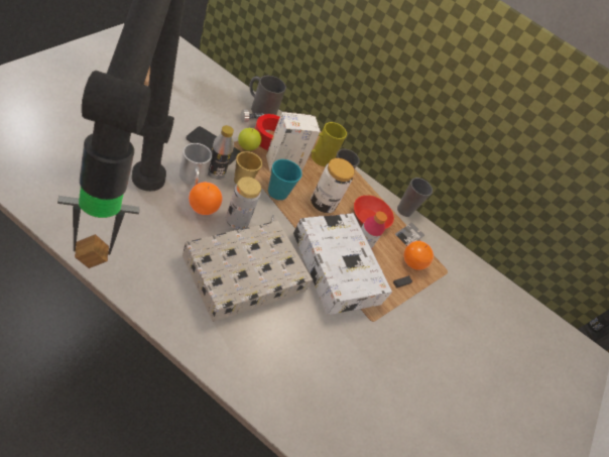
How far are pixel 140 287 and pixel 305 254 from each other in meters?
0.399

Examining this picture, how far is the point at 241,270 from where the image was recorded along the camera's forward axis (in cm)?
114.9

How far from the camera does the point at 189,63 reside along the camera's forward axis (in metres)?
1.634

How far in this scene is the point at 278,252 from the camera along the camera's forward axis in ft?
3.982

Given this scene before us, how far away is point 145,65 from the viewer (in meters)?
0.673

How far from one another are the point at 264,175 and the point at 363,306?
1.503 ft

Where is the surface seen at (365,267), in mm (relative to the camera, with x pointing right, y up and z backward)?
(148, -96, -1256)

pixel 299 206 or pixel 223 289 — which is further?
pixel 299 206

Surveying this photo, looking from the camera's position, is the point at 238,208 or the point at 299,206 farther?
the point at 299,206

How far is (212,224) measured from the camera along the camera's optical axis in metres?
1.273

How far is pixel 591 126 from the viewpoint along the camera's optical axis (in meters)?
1.448

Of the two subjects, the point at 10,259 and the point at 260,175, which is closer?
the point at 260,175

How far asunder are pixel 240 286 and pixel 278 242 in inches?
6.36

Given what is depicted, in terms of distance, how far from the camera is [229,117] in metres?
1.536

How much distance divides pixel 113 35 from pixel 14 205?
71.7 centimetres

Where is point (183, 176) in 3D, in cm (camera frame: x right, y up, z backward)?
(-30.9, 13.3, -131.5)

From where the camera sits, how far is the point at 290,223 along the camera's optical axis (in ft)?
4.450
